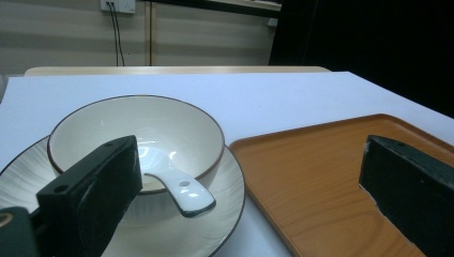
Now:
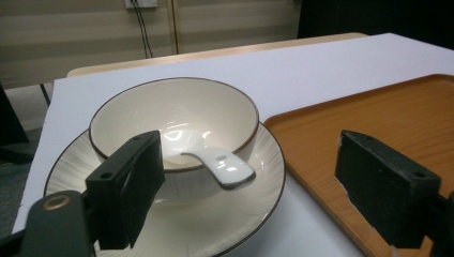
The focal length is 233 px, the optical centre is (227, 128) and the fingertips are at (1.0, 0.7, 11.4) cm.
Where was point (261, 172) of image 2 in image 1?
[222, 196]
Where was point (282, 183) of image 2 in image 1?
[241, 208]
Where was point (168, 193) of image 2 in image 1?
[127, 214]
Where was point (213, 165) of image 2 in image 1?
[175, 190]
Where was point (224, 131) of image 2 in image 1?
[190, 153]
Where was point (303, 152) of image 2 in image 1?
[263, 177]
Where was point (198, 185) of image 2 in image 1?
[159, 209]
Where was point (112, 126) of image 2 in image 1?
[74, 138]
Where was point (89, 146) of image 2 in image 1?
[44, 156]
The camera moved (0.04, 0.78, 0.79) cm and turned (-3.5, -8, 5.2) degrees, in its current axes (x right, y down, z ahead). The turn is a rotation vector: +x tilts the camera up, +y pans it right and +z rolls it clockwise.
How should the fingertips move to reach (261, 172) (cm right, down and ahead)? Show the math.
Match in image 1: (222, 196)
Lens distortion: small
Without the rotation = (222, 196) rotated by (3.5, 8, -5.2) degrees = (260, 180)
Disparity in y = 180 − 172 = 8 px, too small to triangulate
Depth ≈ 19.4 cm
Right of the camera = (x − centre x) × depth ÷ focal length = (261 − 227) × 19.4 ÷ 233 = 2.8 cm
Down from the camera = (y − centre y) × depth ÷ focal length = (172 − 128) × 19.4 ÷ 233 = 3.7 cm
From the fingertips = (right, down, depth) − fingertips = (2.8, 3.7, 19.4) − (1.0, 0.7, 11.4) = (1.8, 3.0, 8.0) cm
Would the fingertips close on that exact spot? no
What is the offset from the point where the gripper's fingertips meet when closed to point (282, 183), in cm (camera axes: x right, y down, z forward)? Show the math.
Match in image 1: (241, 208)
Lens distortion: small
Without the rotation = (241, 208) rotated by (3.5, 8, -5.2) degrees = (280, 191)
Disparity in y = 191 − 183 = 8 px, too small to triangulate
Depth ≈ 17.2 cm
Right of the camera = (x − centre x) × depth ÷ focal length = (282 − 227) × 17.2 ÷ 233 = 4.1 cm
Down from the camera = (y − centre y) × depth ÷ focal length = (183 − 128) × 17.2 ÷ 233 = 4.1 cm
From the fingertips = (right, down, depth) − fingertips = (4.1, 4.1, 17.2) − (1.0, 0.7, 11.4) = (3.1, 3.4, 5.8) cm
Would the fingertips close on that exact spot? no
